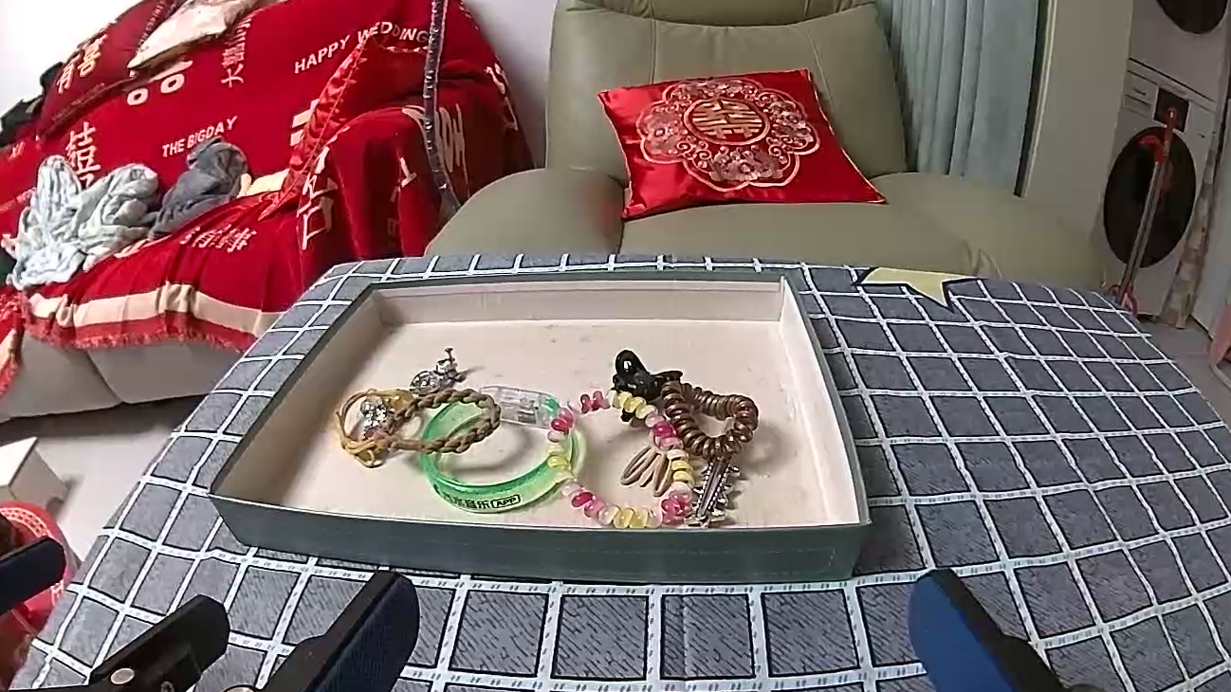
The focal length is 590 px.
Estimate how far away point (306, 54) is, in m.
1.120
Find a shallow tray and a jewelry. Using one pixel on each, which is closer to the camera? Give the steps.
Shallow tray: at (553, 334), depth ≈ 37.0 cm
Jewelry: at (674, 509), depth ≈ 24.5 cm
Depths: 24.5 < 37.0
Closer: jewelry
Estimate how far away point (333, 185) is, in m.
0.765
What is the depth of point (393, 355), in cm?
35.5
